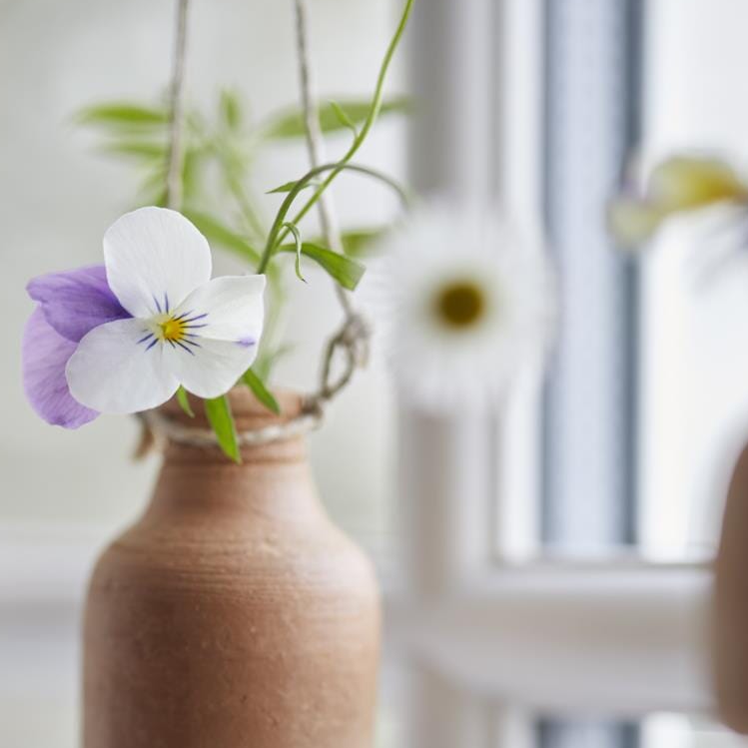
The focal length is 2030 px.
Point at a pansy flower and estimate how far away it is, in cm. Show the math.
Location: (140, 323)
Edge pixels: (26, 375), (264, 278)
Size in pixels = √((264 - 26)² + (375 - 278)²) = 257 px
Physical size ≈ 3.6 cm
Distance from the camera = focal length · physical size / size in pixels = 2030 · 3.6 / 257 = 28.4 cm
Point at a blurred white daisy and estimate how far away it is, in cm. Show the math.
Location: (462, 305)
Edge pixels: (459, 207), (462, 405)
Size in pixels = √((462 - 459)² + (405 - 207)²) = 198 px
Physical size ≈ 4.2 cm
Distance from the camera = focal length · physical size / size in pixels = 2030 · 4.2 / 198 = 43.1 cm
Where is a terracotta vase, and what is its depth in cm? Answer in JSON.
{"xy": [231, 657], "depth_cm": 31.1}
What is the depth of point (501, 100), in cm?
46.2
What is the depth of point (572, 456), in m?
0.482
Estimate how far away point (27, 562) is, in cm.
50.7
